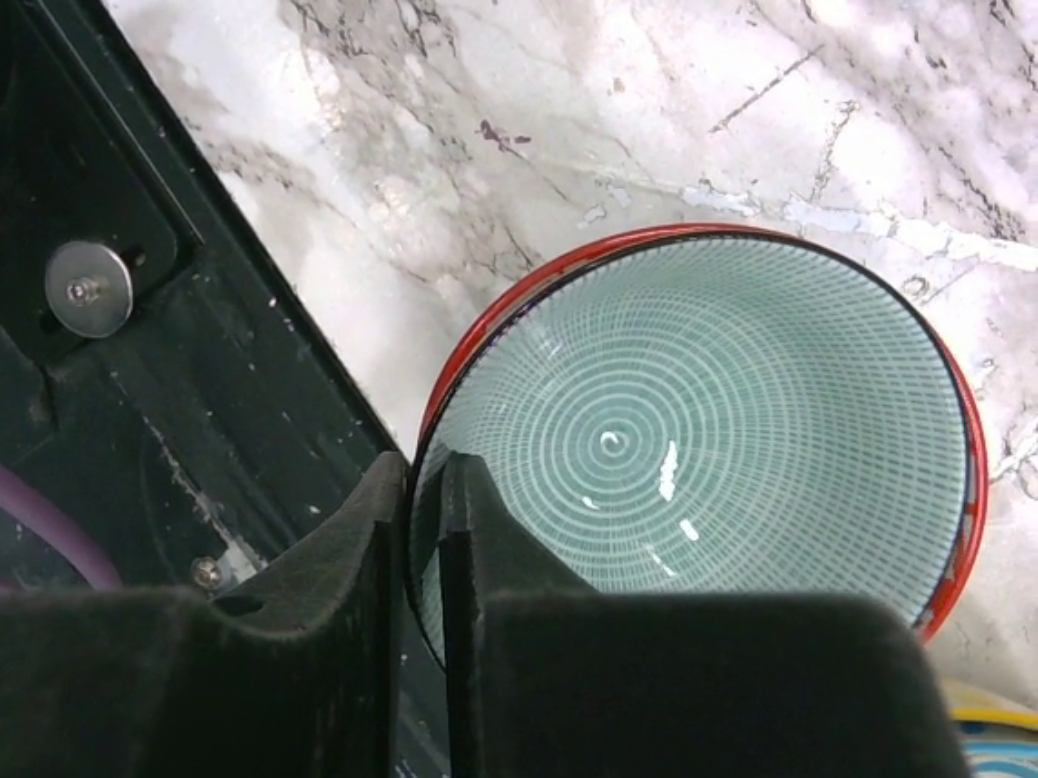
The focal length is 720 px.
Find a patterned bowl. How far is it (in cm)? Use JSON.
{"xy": [705, 407], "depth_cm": 16.2}
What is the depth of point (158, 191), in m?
0.212
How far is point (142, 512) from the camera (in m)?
0.238
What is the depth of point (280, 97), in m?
0.201
